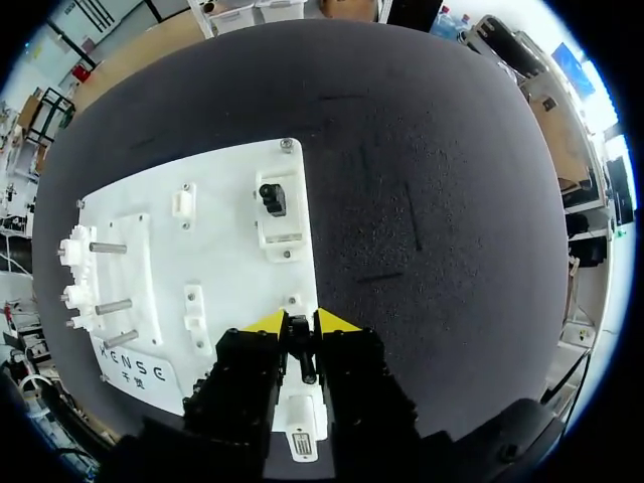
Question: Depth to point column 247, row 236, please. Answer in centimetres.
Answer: Roughly 14.6 cm

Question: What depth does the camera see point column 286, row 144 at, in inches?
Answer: Roughly 5.8 in

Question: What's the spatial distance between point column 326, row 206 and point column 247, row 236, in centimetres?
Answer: Roughly 6.1 cm

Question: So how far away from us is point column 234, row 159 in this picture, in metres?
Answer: Roughly 0.152 m

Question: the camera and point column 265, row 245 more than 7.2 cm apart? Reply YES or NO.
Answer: YES

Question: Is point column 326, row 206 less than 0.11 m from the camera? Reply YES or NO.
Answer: NO

